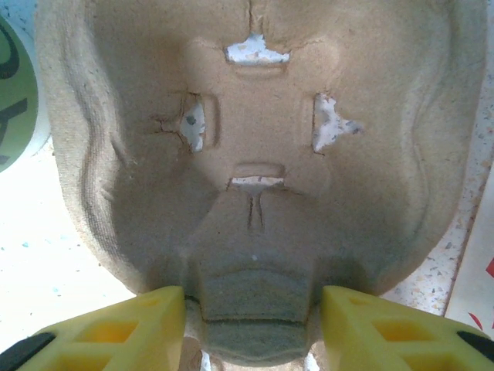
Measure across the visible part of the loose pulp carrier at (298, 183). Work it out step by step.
Actual size: about 10.7 cm
Edges: (61, 183), (461, 183)
Size in the image = 461 - 61 = 400 px
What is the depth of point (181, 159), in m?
0.11
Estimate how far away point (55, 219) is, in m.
0.13
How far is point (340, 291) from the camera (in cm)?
8.3
